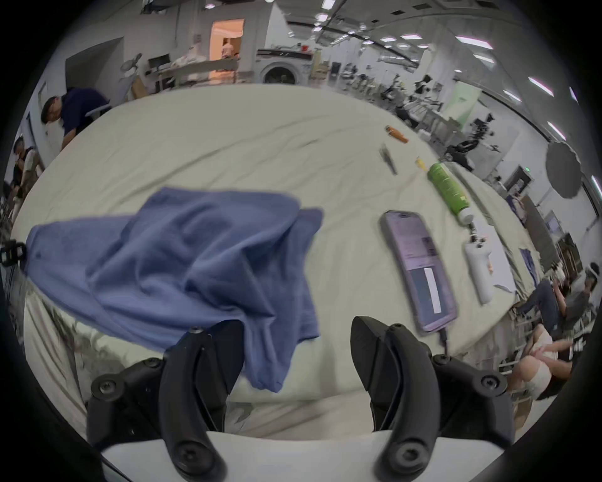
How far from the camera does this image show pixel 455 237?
9.91 inches

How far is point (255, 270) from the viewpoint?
0.528ft

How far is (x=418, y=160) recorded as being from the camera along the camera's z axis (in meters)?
0.394

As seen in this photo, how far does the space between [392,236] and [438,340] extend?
5.66 inches

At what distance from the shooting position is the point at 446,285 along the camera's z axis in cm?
17.8

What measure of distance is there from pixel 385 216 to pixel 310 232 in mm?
112

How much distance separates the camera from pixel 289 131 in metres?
0.336

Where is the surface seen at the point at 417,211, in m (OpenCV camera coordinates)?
(0.200, -0.052, 0.263)

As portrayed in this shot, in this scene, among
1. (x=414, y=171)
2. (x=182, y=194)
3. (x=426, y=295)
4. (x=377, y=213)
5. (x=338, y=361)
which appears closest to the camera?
(x=338, y=361)

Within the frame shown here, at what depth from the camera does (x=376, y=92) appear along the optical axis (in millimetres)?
5448

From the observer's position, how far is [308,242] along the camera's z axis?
18.4cm

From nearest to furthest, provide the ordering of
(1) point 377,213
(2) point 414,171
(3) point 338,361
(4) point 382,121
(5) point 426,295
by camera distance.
(3) point 338,361, (5) point 426,295, (1) point 377,213, (2) point 414,171, (4) point 382,121

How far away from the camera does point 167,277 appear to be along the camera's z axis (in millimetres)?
140

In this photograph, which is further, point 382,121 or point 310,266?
point 382,121

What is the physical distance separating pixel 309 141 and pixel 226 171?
180 millimetres

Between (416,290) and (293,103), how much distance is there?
2.065 feet

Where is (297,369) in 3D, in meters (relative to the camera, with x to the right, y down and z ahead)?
(-0.003, 0.107, 0.124)

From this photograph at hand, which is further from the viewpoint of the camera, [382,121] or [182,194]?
[382,121]

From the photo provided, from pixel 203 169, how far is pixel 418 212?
0.361 m

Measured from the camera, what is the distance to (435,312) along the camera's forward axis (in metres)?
0.158

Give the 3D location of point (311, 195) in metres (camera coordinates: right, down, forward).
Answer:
(0.014, -0.061, 0.233)

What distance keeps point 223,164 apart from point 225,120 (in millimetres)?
206
